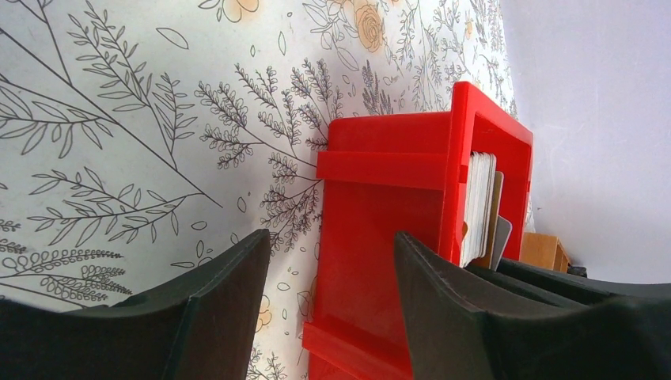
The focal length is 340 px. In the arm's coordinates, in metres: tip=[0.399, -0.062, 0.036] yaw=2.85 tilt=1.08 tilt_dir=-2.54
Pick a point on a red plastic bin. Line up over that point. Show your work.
Red plastic bin: pixel (392, 166)
Where the gripper would land: (286, 226)
Error right in the picture ≈ 0.021 m
Error up in the picture ≈ 0.030 m
Picture right, in the arm's axes = (cos(yaw), sin(yaw)) = (cos(2.85), sin(2.85)) = (-0.958, 0.287)
Picture up, in the arm's axes = (-sin(yaw), cos(yaw)) = (-0.287, -0.958)
Move = error right * picture right + error up * picture up = 0.021 * (-0.958, 0.287) + 0.030 * (-0.287, -0.958) = (-0.029, -0.023) m
New position = tip + move = (0.399, -0.062) + (-0.029, -0.023) = (0.370, -0.085) m
Distance to move = sqrt((-0.029)^2 + (-0.023)^2) = 0.037 m
Already lined up (within 0.02 m)? 0.037 >= 0.02, so no
